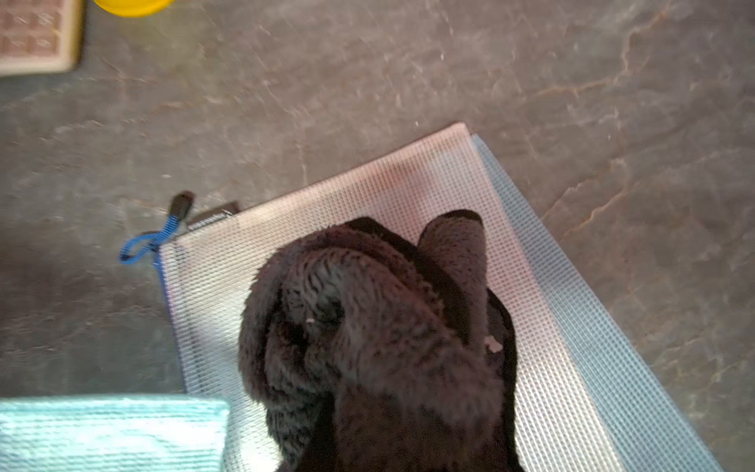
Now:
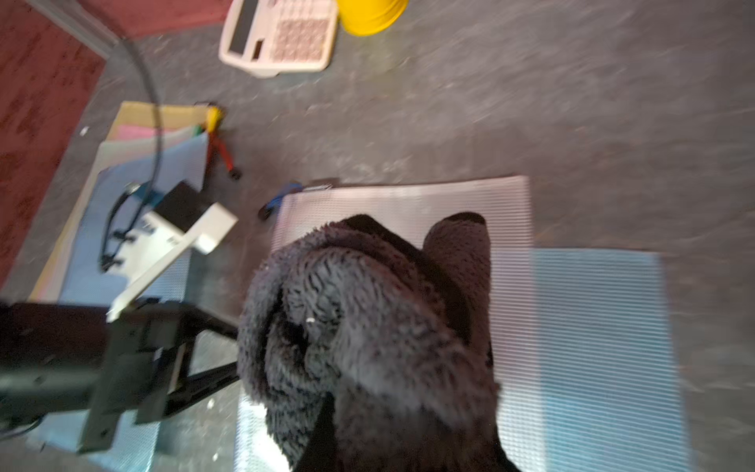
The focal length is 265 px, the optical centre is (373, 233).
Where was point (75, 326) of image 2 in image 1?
moved
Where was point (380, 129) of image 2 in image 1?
[178, 152]
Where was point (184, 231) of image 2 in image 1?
out of view
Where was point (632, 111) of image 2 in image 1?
[460, 99]
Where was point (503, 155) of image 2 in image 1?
[343, 166]
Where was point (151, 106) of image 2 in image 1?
out of view
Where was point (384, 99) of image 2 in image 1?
[177, 108]
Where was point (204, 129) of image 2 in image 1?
out of view
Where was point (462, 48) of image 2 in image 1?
[273, 34]
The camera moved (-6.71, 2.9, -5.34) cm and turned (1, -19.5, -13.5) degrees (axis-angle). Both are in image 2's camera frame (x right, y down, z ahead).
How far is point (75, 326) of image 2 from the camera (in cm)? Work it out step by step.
Same point in image 1: it moved, so can't triangulate
Depth by eye ≈ 15.9 cm
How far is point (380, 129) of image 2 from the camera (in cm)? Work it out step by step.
Same point in image 1: (178, 152)
Lens distortion: small
With the camera's turn undone = (178, 152) rotated by (-1, 19.5, 13.5) degrees = (311, 142)
Parallax in x = 311 - 380 = -69 px
Pixels from centre = 311 - 373 = -62 px
Depth = (focal length · move right - pixels from centre · move ahead) / parallax = (265 · (-6.71) - (-62) · (-5.34)) / (-69) = (-1778.15 - 331.08) / (-69) = -2109.23 / (-69) = 30.6 cm
